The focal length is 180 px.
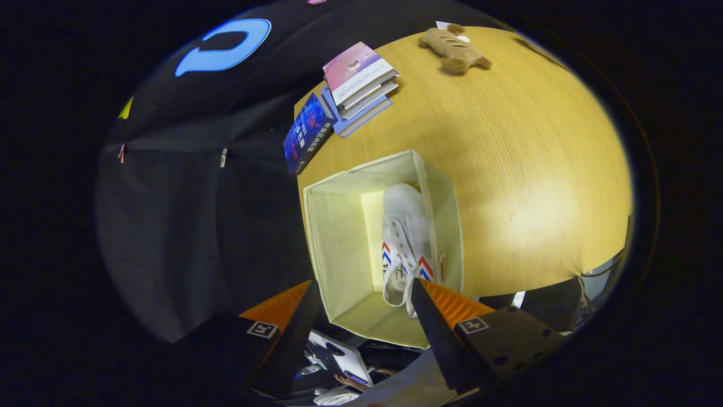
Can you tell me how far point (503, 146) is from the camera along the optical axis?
196 millimetres

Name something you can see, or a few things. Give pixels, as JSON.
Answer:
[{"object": "bench", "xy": [525, 169]}, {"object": "open storage box", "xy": [361, 226]}, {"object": "plush toy", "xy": [454, 48]}]
